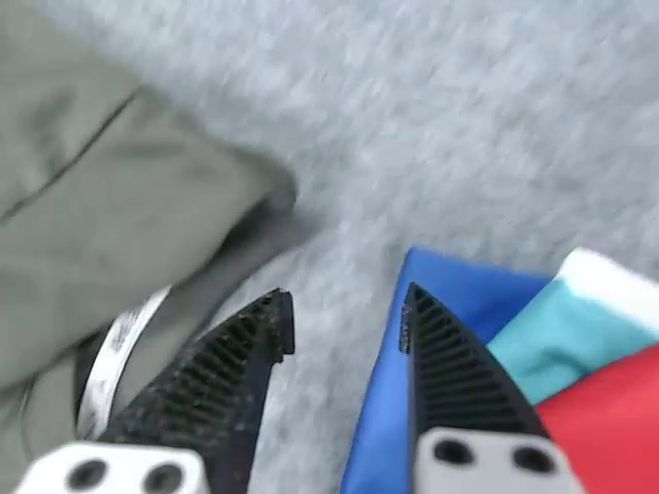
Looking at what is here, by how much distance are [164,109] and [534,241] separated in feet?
0.476

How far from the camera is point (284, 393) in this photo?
178 mm

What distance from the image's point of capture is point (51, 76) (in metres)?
0.162

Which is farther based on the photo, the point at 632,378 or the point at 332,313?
the point at 332,313

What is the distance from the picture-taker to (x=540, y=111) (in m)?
0.174

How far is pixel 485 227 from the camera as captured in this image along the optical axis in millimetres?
178

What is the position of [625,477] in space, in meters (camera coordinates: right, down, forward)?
(0.085, 0.067, 0.131)

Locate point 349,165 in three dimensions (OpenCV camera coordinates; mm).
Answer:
(10, -27, 172)

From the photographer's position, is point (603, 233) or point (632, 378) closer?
point (632, 378)

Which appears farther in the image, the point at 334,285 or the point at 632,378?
the point at 334,285

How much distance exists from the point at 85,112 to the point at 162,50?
0.034 metres

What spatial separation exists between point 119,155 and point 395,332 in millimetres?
118

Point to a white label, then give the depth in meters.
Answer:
[118, 355], 0.171 meters

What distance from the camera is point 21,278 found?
0.168 meters

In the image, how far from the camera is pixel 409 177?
174 millimetres

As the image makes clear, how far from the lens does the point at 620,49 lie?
173mm

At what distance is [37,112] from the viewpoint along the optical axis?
163 millimetres
